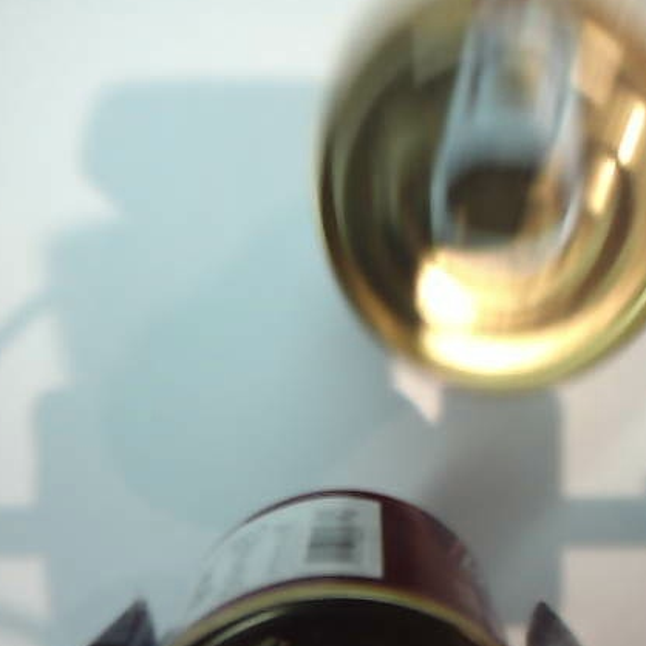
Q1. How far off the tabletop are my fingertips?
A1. 80mm

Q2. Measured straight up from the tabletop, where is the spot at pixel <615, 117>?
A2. 70mm

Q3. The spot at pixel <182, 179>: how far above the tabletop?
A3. 0mm

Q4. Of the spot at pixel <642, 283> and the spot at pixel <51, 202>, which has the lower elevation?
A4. the spot at pixel <51, 202>

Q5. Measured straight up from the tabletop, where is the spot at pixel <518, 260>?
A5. 69mm

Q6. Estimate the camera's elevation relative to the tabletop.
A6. 168mm

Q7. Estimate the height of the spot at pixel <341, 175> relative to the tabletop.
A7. 71mm

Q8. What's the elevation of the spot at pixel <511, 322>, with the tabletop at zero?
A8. 69mm

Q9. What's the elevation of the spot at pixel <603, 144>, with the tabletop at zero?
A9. 69mm

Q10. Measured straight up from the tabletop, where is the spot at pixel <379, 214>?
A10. 70mm

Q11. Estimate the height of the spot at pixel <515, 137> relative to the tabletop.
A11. 69mm

